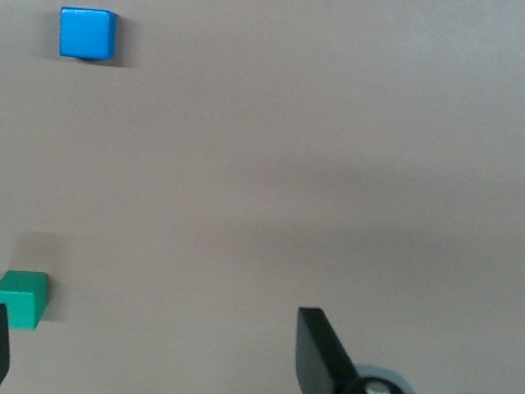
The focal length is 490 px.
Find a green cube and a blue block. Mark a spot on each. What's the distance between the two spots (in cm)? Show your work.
Green cube: pixel (22, 290), depth ≈ 56.3 cm
Blue block: pixel (87, 29), depth ≈ 49.8 cm
Offset in the image plane ≈ 29.8 cm
Depth offset = 56.3 - 49.8 = 6.5 cm
Total distance = sqrt(offset in the image plane^2 + depth offset^2) = sqrt(29.8^2 + 6.5^2) = 30.5 cm
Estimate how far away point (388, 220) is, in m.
0.595
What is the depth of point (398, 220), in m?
0.595
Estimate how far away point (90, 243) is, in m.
0.598
